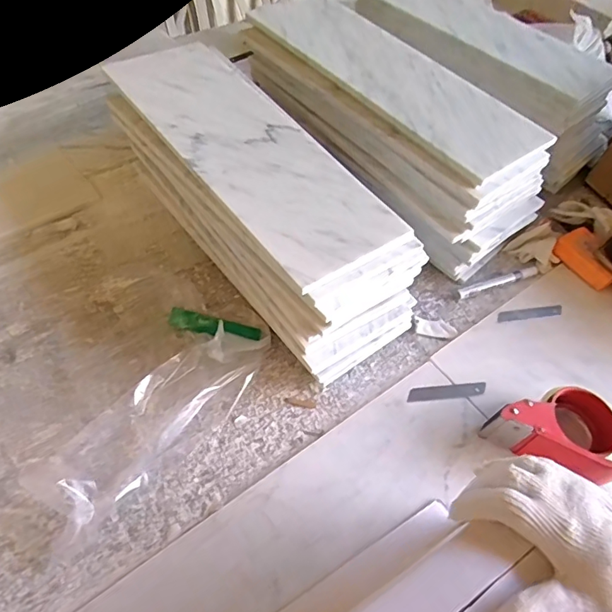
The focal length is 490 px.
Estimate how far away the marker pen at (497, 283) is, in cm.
71.1
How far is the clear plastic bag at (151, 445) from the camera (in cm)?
53.8
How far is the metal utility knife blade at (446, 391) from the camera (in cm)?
59.5
